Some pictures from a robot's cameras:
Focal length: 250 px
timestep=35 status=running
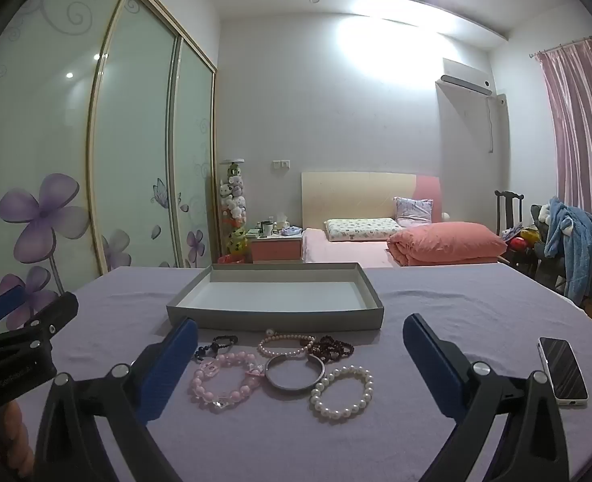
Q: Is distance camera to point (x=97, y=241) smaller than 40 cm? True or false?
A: False
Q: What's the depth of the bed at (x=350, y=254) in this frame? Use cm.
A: 165 cm
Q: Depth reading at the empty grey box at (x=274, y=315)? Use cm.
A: 32 cm
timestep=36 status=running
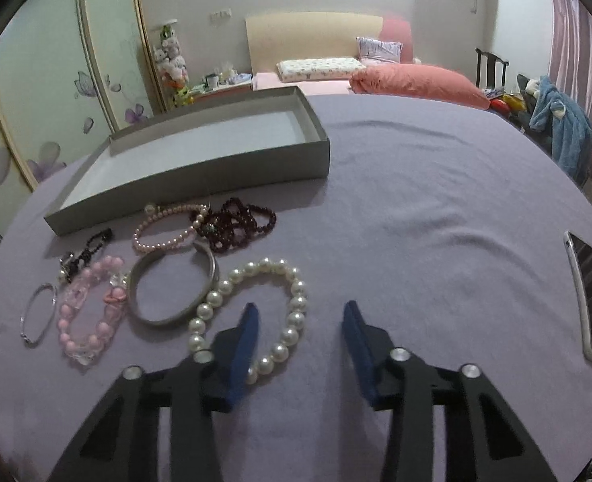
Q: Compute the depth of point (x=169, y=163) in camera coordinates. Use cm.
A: 25 cm
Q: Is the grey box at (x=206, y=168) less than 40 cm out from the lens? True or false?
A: True
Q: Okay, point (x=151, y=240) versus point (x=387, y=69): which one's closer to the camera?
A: Point (x=151, y=240)
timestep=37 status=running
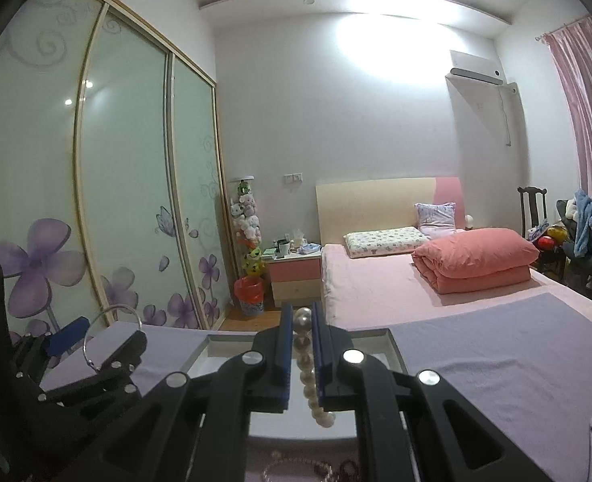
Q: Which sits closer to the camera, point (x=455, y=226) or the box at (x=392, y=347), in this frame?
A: The box at (x=392, y=347)
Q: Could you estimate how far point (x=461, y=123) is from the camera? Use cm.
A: 193 cm
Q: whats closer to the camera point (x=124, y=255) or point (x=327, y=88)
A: Point (x=124, y=255)
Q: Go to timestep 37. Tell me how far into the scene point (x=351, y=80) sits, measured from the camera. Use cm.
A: 199 cm
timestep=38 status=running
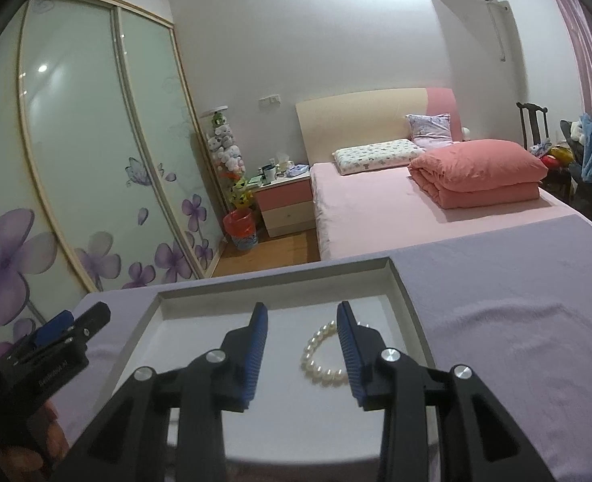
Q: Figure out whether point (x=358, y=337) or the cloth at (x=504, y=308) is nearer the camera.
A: Point (x=358, y=337)
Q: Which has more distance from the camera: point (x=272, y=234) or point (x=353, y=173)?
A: Point (x=272, y=234)
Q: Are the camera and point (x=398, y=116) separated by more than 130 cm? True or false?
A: True
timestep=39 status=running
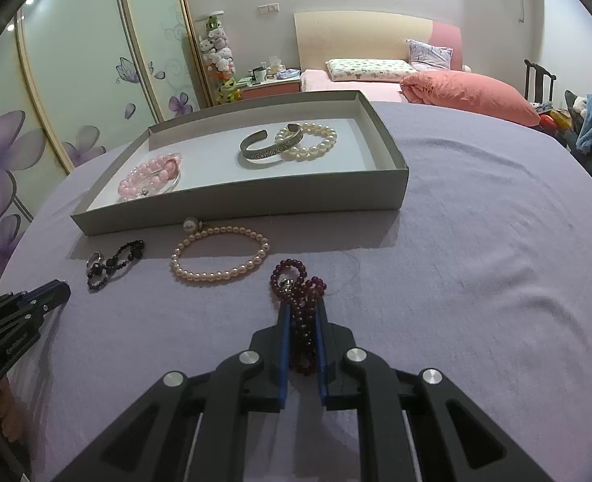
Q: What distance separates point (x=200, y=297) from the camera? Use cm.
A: 14 cm
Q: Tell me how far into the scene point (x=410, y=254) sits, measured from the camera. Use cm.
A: 14 cm
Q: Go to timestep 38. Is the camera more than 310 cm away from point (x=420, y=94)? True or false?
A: False
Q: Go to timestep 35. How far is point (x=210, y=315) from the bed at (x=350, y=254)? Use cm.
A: 141 cm
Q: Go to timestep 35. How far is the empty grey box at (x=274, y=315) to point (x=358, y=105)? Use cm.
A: 245 cm
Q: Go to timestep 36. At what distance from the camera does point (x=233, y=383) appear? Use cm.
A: 7 cm
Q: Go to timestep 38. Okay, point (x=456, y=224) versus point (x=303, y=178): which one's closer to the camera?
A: Point (x=456, y=224)
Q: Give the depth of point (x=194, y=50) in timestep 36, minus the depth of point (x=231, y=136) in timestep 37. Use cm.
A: -70 cm
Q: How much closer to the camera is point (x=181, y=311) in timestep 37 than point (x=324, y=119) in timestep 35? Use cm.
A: 78 cm
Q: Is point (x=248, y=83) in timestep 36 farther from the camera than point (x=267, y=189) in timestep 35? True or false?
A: False
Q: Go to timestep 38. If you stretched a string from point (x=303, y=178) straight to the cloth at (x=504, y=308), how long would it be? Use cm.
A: 172 cm
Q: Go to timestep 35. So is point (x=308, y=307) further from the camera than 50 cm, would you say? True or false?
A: False
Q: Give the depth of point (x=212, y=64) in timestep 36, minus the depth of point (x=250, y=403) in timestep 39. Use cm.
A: 157 cm
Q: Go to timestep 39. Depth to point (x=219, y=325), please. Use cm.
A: 13 cm
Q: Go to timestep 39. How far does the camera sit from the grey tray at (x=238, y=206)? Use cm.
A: 17 cm
